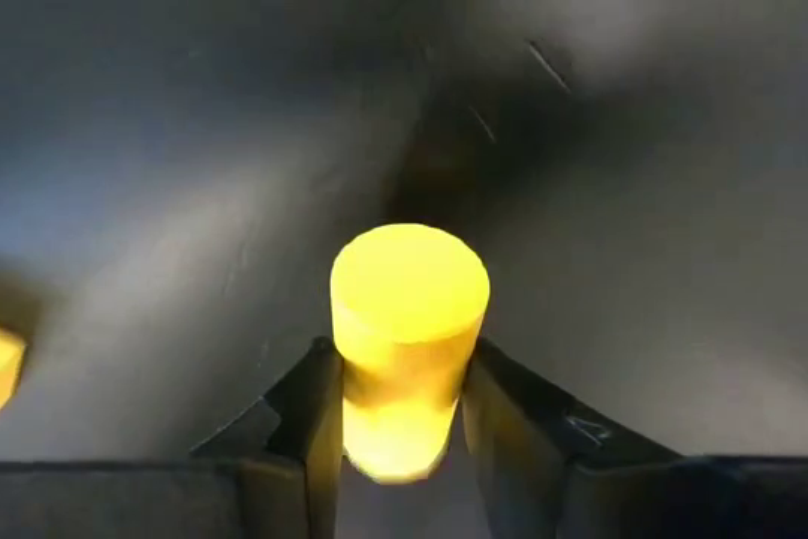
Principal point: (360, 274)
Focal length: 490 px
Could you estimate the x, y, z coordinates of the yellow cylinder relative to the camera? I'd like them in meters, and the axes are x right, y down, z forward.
[0.009, 0.001, 0.089]
